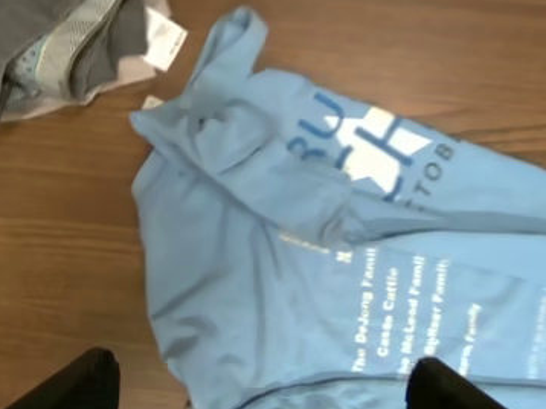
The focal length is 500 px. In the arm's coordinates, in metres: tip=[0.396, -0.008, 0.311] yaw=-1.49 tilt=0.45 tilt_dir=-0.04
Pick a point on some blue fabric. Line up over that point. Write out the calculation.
Blue fabric: pixel (362, 246)
Where the gripper would land: (242, 237)
Offset right in the image ~ 0.100 m
Offset up in the image ~ -0.007 m
Image right, in the arm's axes = (cos(yaw), sin(yaw)) = (cos(-1.49), sin(-1.49)) = (0.081, -0.997)
Image up, in the arm's axes = (-sin(yaw), cos(yaw)) = (0.997, 0.081)
Move = offset right * image right + offset up * image up = 0.100 * (0.081, -0.997) + (-0.007) * (0.997, 0.081) = (0.001, -0.100) m
Goal = tip + move = (0.396, -0.008) + (0.001, -0.100) = (0.397, -0.108) m
Distance to move = sqrt(0.001**2 + (-0.100)**2) = 0.100 m
Lined up before the move (within 0.02 m)? 0.100 >= 0.02, so no
